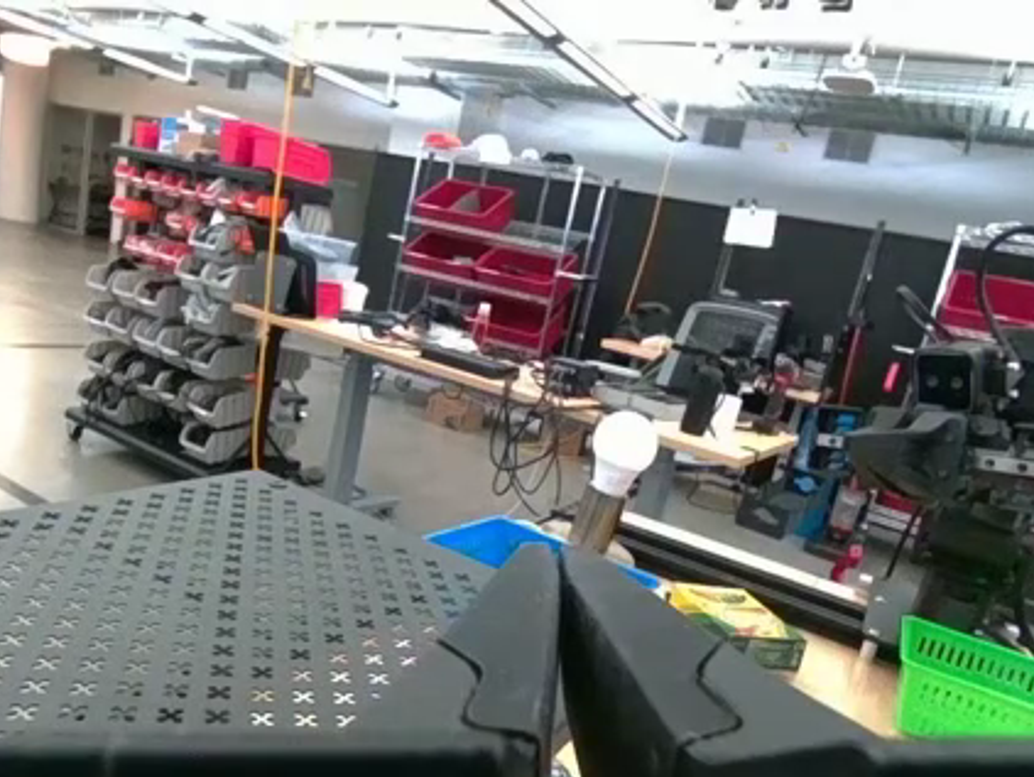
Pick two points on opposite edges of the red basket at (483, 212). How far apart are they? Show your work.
Actual size: about 62.7 cm
Edges: (418, 196), (513, 212)
Size in the image = sqrt((513 - 418)^2 + (212 - 196)^2) = 96 px
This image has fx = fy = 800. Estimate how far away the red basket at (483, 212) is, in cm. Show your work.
Distance from the camera = focal length * actual size / size in the image = 800 * 62.7 / 96 = 522.5 cm
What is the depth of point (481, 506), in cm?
349.1
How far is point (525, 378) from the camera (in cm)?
229.0
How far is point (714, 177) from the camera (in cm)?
473.3
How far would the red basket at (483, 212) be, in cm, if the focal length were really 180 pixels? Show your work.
Distance from the camera = focal length * actual size / size in the image = 180 * 62.7 / 96 = 117.6 cm
